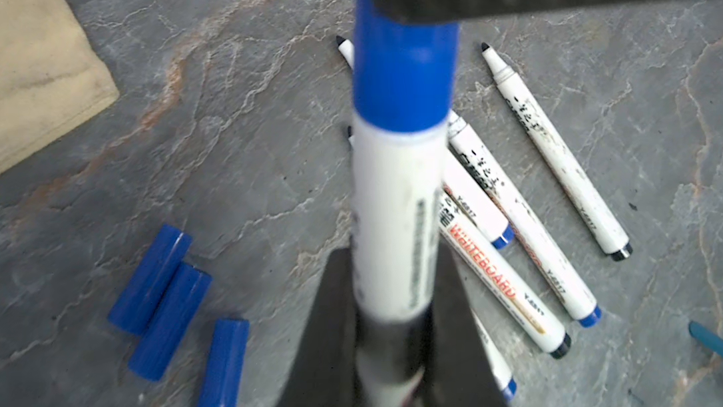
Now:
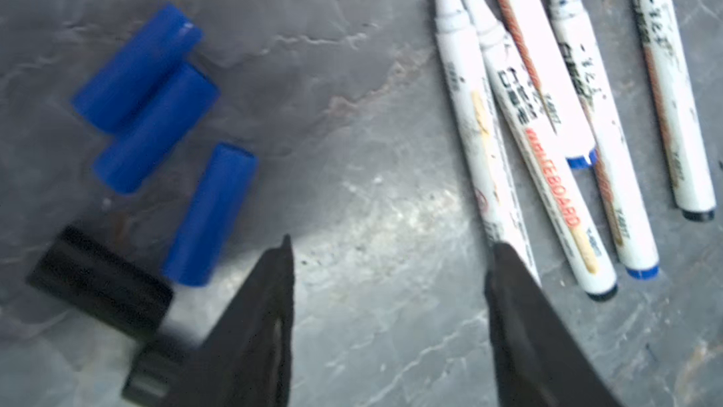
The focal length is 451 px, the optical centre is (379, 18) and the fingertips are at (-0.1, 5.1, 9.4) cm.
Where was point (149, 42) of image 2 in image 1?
[155, 258]
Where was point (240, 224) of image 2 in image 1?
[247, 384]
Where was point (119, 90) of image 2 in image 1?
[139, 300]
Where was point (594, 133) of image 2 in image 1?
[505, 214]
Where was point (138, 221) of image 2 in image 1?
[167, 406]
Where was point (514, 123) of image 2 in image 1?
[441, 228]
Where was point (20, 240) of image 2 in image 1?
out of view
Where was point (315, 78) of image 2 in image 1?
[282, 244]
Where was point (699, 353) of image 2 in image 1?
[681, 384]
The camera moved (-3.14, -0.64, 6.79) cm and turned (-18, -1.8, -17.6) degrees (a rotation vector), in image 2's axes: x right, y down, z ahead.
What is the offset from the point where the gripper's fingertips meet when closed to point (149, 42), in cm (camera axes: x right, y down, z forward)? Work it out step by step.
Match in image 1: (155, 258)
Lens distortion: small, but non-square pixels can throw off triangulation
Depth ≈ 12.1 cm
Right of the camera = (x − centre x) × depth ÷ focal length = (149 − 379) × 12.1 ÷ 451 = -6.2 cm
Down from the camera = (y − centre y) × depth ÷ focal length = (42 − 18) × 12.1 ÷ 451 = 0.6 cm
From the fingertips = (right, down, depth) − fingertips = (-6.2, 0.6, 12.1) − (-0.1, 5.1, 9.4) = (-6.1, -4.5, 2.7) cm
Between the fingers? no
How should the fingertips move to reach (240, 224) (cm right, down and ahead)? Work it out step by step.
Match in image 1: (247, 384)
Lens distortion: small, but non-square pixels can throw off triangulation
Depth ≈ 13.7 cm
Right of the camera ≈ -4.3 cm
Down from the camera ≈ 5.9 cm
From the fingertips = (right, down, depth) − fingertips = (-4.3, 5.9, 13.7) − (-0.1, 5.1, 9.4) = (-4.2, 0.8, 4.3) cm
Between the fingers? no
